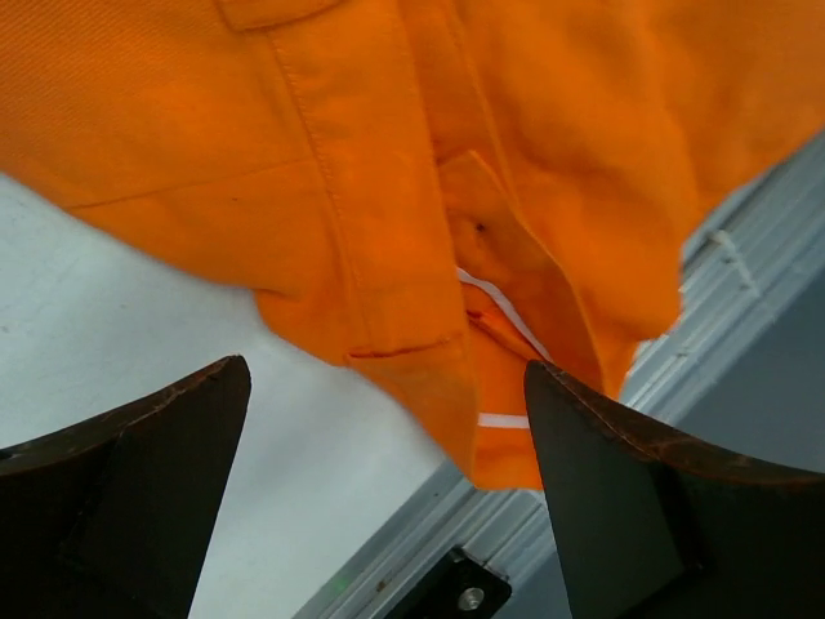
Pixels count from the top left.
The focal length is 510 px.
Question: Can you see if the orange cloth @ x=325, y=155 is left of the fingertips? Return a boolean.
Answer: True

Question: Along the approach vector, what's the offset from the TCP to the orange cloth? Give it in millimeters.
Answer: Approx. 81 millimetres.

